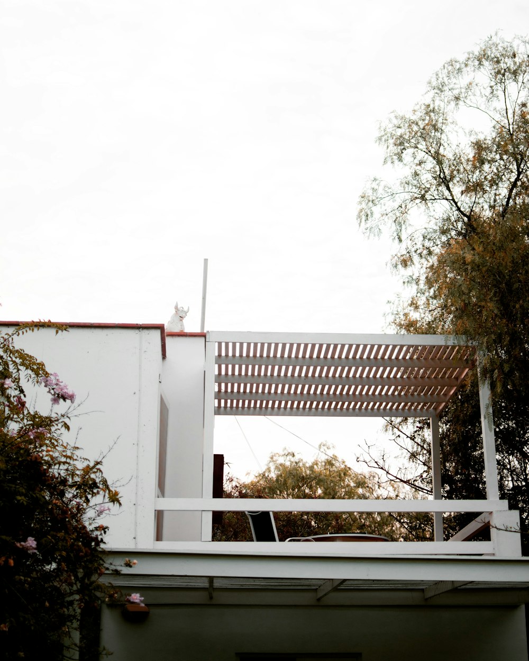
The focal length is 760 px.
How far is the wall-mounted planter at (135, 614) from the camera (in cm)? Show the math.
Opposite edges: (121, 613), (149, 613)
True size ~ 30.4 cm
Apparent size = 149 - 121 = 28 px
Distance from the camera = focal length * true size / apparent size = 760 * 30.4 / 28 = 825.1 cm
